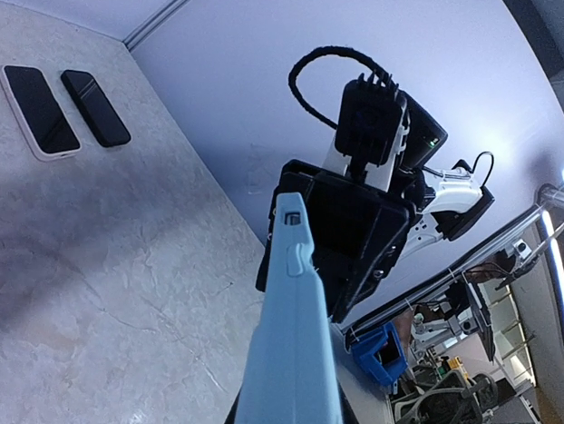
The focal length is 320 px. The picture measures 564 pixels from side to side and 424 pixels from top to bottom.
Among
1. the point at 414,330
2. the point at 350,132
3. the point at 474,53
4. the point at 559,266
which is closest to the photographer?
the point at 350,132

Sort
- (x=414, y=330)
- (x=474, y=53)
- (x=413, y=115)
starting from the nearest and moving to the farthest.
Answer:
(x=413, y=115)
(x=474, y=53)
(x=414, y=330)

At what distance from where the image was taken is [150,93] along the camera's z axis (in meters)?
0.666

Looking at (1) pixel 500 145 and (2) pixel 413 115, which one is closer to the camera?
(2) pixel 413 115

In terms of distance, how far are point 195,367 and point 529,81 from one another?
1.000 meters

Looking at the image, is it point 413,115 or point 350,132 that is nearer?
point 350,132

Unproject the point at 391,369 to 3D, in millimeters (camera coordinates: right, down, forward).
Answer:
(321, 464, 828)

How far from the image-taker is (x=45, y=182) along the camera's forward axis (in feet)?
0.905

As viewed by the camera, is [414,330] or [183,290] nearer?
[183,290]

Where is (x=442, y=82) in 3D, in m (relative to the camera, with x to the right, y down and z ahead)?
(0.400, -0.324, 0.685)

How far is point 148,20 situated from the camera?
701 millimetres

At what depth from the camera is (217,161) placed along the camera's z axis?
79.4 centimetres

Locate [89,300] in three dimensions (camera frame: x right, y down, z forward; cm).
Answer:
(-18.0, 8.2, 25.5)

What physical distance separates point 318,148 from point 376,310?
0.473 m

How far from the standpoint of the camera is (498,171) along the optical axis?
0.720m

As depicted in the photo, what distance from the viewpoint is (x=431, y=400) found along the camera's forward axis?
1.855m

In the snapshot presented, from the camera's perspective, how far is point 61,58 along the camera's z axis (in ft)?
1.303

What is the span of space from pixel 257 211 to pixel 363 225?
61.5 cm

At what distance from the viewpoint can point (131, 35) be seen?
0.713m

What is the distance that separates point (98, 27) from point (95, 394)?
0.751m

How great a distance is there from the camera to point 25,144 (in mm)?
267

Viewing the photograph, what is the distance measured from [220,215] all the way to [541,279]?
4814 millimetres

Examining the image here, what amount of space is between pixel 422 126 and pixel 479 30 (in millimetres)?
672
